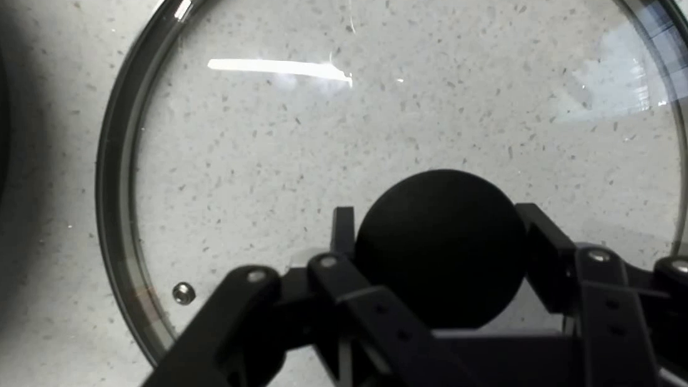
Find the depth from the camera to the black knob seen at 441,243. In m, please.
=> about 0.15 m
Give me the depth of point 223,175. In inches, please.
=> about 8 in
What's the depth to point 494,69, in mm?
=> about 203 mm
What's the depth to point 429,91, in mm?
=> about 205 mm
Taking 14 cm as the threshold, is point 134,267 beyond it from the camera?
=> yes
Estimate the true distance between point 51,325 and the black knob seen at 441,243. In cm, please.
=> about 20 cm
